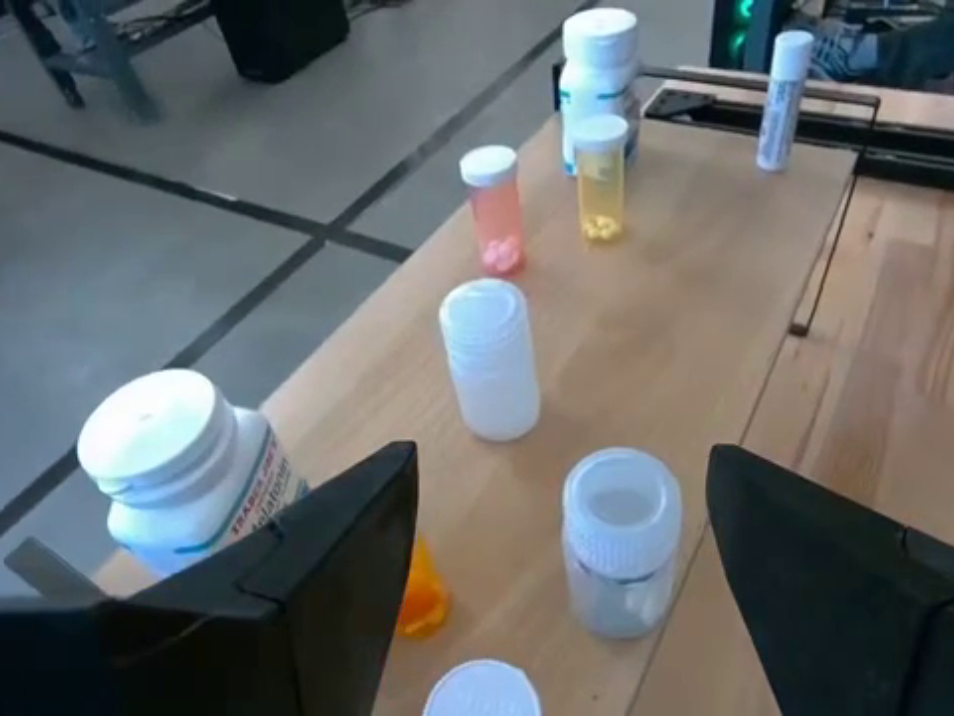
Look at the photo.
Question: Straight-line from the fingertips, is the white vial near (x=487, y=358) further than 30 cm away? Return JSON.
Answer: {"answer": false}

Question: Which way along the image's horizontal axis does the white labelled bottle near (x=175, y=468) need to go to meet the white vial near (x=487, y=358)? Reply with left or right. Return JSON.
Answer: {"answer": "right"}

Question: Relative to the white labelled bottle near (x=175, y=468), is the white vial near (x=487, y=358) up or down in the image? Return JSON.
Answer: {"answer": "up"}

